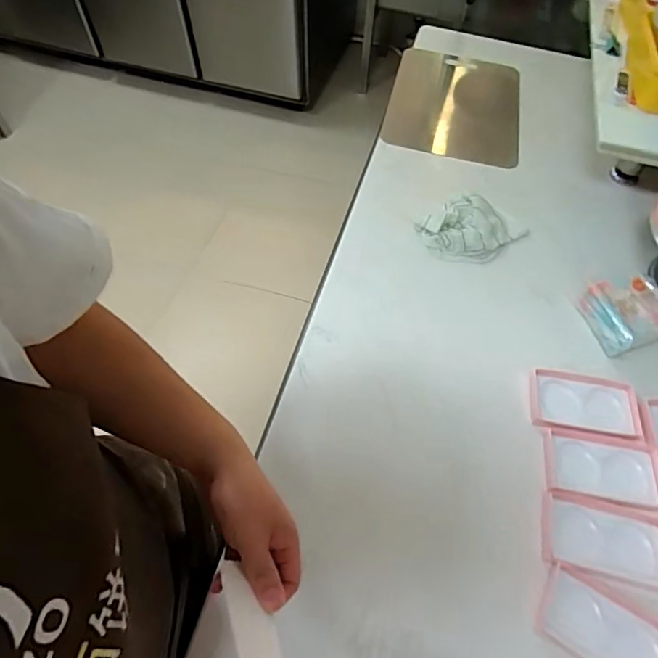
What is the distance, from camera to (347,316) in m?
0.779

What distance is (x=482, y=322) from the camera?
78.4cm

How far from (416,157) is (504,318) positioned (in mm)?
406

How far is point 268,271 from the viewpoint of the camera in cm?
194.8

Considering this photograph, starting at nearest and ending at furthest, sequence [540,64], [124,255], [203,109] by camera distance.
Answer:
[540,64]
[124,255]
[203,109]

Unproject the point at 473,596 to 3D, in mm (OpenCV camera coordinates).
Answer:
(173, 311, 625)

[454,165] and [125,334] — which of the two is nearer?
[125,334]

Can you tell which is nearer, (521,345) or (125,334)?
(125,334)

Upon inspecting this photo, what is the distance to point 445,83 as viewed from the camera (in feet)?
3.965

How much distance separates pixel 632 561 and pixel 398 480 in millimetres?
292

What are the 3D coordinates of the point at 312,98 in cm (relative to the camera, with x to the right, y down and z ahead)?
(-8.1, -116.3, 232.4)

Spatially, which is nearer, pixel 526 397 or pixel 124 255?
pixel 526 397

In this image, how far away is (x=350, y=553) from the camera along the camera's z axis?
651 mm

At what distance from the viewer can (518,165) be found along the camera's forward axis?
3.205ft

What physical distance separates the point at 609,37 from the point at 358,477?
1.026 meters

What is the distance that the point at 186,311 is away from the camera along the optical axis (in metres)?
1.973

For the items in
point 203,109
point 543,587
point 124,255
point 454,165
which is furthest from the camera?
point 203,109

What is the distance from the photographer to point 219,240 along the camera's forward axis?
1.965m

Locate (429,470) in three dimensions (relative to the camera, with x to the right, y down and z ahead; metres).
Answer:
(0.139, 0.188, 0.701)

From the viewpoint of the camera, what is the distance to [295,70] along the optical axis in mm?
2140

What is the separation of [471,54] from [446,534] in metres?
1.198

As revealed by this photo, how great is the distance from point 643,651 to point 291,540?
410 millimetres

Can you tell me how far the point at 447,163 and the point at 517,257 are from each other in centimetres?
27.0
